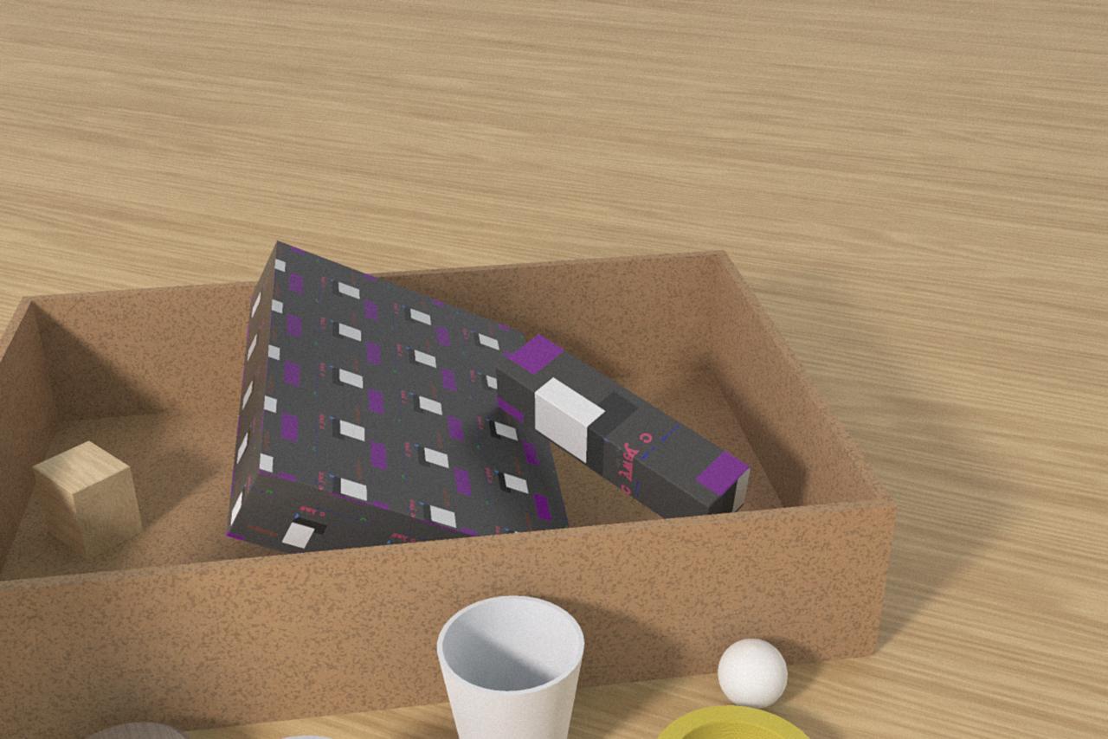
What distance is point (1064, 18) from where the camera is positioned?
2366mm

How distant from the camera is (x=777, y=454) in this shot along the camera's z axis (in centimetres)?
96.8

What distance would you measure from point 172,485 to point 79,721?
10.79 inches

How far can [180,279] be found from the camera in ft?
4.431

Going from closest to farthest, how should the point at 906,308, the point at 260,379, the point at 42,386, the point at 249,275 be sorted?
the point at 260,379 < the point at 42,386 < the point at 906,308 < the point at 249,275

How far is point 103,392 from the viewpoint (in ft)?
3.533

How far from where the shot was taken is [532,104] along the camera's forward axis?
1905mm

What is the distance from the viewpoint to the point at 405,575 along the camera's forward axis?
0.733 meters

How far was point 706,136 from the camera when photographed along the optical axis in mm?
1765

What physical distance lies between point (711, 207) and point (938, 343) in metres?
0.406

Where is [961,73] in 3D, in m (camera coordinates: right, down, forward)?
(0.667, -0.484, 2.036)

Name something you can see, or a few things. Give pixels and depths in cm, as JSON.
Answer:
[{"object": "ball", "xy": [752, 673], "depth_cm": 75.5}, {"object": "box", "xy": [377, 419], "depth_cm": 81.7}]

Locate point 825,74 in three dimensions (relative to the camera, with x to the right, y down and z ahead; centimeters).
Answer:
(44.5, -48.3, 203.7)

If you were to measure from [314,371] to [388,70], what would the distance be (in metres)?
1.354

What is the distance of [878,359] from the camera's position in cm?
117.9

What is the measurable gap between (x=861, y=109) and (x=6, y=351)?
1.329 meters

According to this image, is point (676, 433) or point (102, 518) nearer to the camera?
point (676, 433)

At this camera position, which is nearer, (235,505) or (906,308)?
(235,505)
